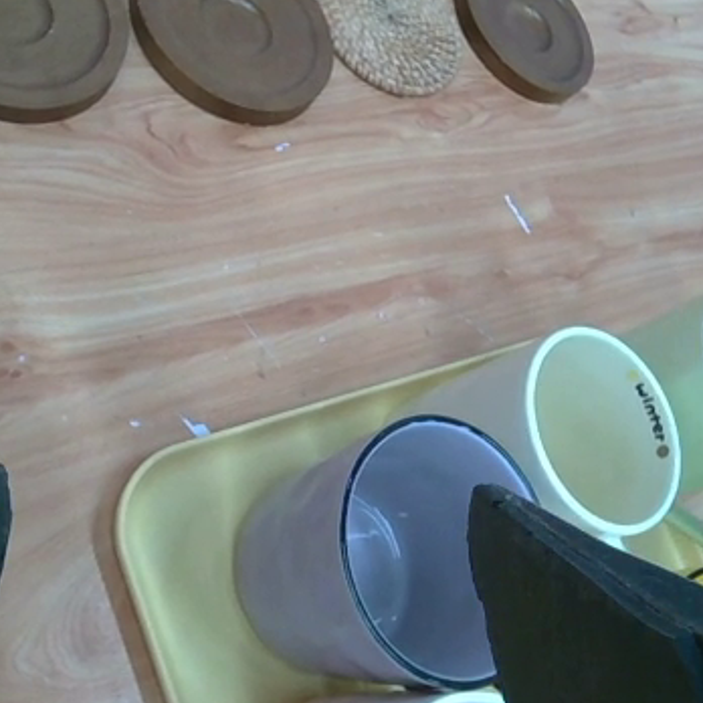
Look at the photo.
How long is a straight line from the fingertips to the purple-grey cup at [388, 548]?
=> ~192 mm
